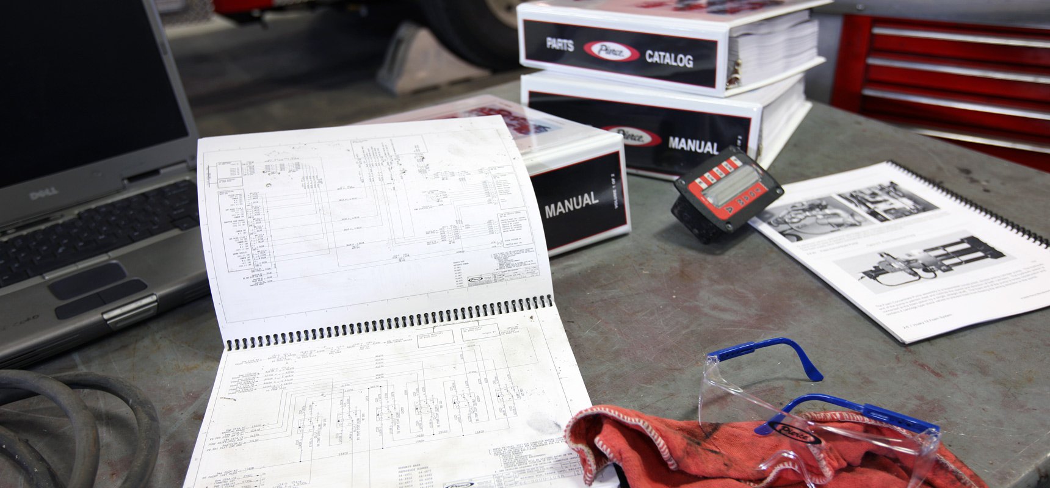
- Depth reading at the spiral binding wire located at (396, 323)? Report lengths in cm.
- 65.9 cm
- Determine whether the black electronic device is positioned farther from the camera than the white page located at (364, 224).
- yes
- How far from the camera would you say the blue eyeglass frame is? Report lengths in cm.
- 55.5 cm
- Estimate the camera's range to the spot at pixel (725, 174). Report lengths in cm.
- 77.6 cm
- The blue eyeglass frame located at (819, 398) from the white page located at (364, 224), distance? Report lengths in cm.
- 36.5 cm
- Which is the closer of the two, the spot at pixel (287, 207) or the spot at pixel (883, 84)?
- the spot at pixel (287, 207)
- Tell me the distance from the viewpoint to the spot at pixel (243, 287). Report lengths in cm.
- 63.5 cm
